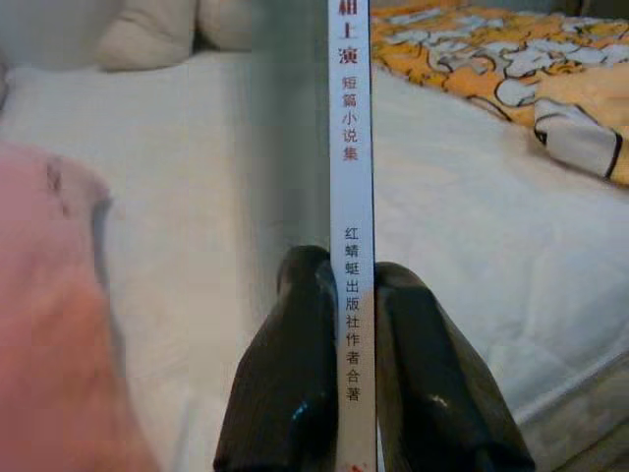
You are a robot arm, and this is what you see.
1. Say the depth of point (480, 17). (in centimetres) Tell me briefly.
Looking through the camera, point (480, 17) is about 129.1 cm away.
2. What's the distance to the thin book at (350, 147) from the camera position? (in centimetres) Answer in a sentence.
The camera's distance to the thin book at (350, 147) comes out to 8.5 cm.
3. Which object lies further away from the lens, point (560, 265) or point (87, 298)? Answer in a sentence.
Between point (560, 265) and point (87, 298), the greater distance from the camera belongs to point (560, 265).
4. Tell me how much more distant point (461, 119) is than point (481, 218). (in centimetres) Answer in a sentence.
The difference in camera distance, point (461, 119) minus point (481, 218), is 21.5 cm.
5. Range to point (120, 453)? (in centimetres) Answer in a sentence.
As far as I can tell, point (120, 453) is 22.3 cm from the camera.
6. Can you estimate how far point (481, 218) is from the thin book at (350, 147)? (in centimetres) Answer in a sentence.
From the thin book at (350, 147) to point (481, 218) it is 41.1 cm.
